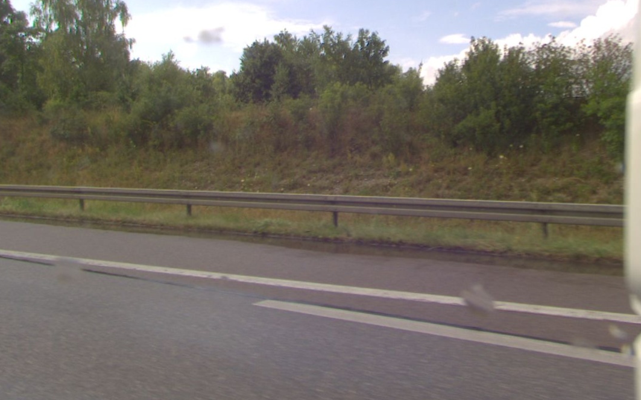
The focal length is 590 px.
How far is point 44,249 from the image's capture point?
10.3m

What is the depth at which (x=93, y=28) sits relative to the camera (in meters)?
58.6

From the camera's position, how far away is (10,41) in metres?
42.0

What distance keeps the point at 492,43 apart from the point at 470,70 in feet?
3.69

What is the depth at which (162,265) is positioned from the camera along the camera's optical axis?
8.45 metres

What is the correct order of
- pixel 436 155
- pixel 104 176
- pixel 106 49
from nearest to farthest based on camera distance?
pixel 436 155 < pixel 104 176 < pixel 106 49

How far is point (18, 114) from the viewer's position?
3391 centimetres

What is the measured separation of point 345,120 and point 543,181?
25.5 ft

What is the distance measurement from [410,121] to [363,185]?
2816mm

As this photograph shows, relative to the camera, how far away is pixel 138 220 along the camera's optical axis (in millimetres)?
13859

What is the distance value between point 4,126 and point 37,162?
210 inches

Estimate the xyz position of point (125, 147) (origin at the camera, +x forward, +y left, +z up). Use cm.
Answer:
(2648, 854, 224)

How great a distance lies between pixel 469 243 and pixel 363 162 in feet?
33.5

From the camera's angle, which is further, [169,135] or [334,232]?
[169,135]

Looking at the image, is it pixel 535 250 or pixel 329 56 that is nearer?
pixel 535 250

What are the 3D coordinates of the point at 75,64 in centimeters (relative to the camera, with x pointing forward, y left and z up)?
(5884, 2392, 1292)

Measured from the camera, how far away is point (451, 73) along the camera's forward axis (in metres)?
19.2

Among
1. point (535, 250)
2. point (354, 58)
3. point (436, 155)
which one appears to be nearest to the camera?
point (535, 250)

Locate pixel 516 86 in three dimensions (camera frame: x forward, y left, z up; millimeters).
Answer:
(16914, -5773, 3215)

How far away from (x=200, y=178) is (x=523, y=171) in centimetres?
1167

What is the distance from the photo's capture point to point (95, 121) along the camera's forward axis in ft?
93.0

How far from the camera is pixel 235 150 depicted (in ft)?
75.6

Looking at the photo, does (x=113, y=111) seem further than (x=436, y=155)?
Yes
